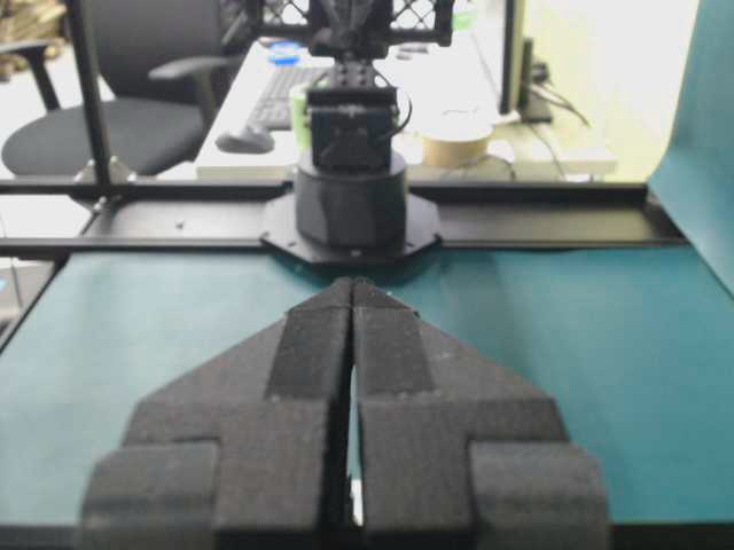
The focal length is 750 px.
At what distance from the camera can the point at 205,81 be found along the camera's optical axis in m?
1.667

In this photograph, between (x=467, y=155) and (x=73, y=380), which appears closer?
(x=73, y=380)

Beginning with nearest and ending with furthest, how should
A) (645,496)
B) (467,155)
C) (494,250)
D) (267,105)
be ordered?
(645,496) → (494,250) → (467,155) → (267,105)

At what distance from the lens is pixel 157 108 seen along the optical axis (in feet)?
6.267

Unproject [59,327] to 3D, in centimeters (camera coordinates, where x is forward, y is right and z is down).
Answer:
(58.1, -23.7, 3.2)

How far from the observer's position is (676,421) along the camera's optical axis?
47.9 centimetres

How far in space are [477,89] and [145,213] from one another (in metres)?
0.714

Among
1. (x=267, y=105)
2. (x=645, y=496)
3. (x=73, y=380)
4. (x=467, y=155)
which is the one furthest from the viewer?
(x=267, y=105)

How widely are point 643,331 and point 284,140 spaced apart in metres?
0.643

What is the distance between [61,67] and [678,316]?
111.02 inches

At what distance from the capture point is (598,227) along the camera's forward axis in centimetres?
72.3

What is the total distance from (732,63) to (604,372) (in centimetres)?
24.7

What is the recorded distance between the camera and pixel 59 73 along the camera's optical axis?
9.198 ft

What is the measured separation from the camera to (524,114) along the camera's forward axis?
1.163 m

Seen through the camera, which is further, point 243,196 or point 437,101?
point 437,101

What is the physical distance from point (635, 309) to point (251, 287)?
0.314 metres

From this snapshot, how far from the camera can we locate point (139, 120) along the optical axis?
1.821 meters

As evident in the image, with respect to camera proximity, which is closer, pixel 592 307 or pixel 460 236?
pixel 592 307

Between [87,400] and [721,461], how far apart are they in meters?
0.408

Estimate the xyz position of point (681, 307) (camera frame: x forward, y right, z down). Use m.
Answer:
(0.596, 0.255, 0.017)

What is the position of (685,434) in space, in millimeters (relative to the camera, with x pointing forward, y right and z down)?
(468, 203, 94)

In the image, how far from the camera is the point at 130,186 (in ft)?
2.599

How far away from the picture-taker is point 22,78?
2.850 meters
